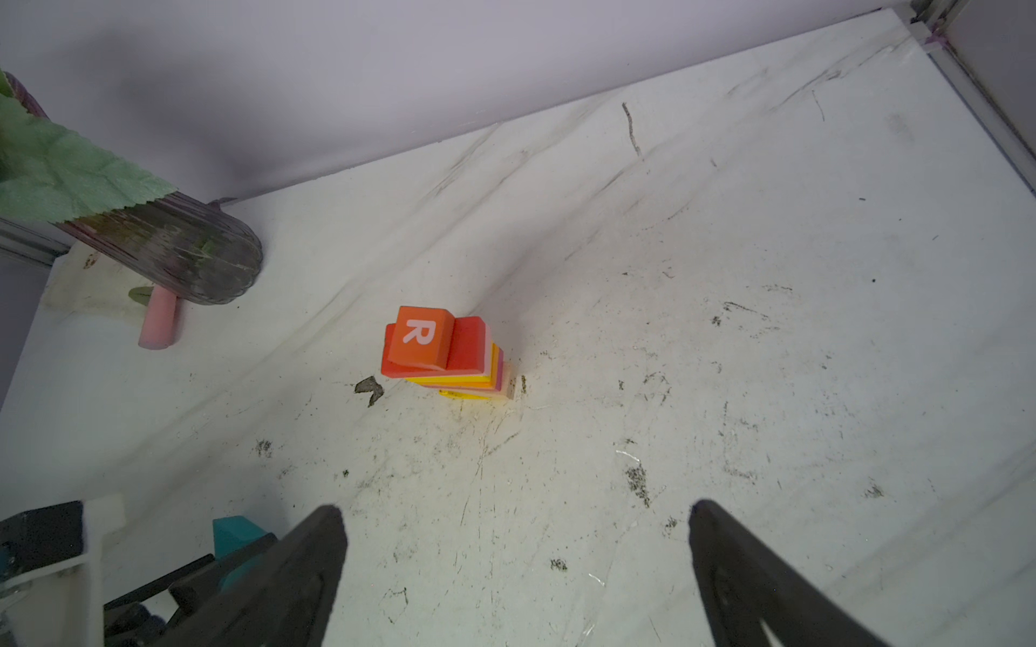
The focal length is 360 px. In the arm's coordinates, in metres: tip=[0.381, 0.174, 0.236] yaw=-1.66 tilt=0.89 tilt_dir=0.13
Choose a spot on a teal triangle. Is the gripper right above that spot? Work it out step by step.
Teal triangle: pixel (235, 535)
Spot straight below the gripper: (579, 488)
Offset right in the picture ≈ -0.289 m
Offset up in the picture ≈ -0.033 m
Picture right, in the arm's axes = (cos(yaw), sin(yaw)) = (cos(-1.66), sin(-1.66)) = (-0.089, -0.996)
Picture up, in the arm's axes = (-sin(yaw), cos(yaw)) = (0.996, -0.089)
Move = offset right × picture right + offset up × picture up = -0.289 × (-0.089, -0.996) + (-0.033) × (0.996, -0.089) = (-0.007, 0.291) m
Target = tip + move = (0.381, 0.174) + (-0.007, 0.291) = (0.374, 0.465) m
Length of the move = √((-0.007)² + 0.291²) = 0.291 m
Lined up (within 0.02 m)? 0.291 ≥ 0.02, so no
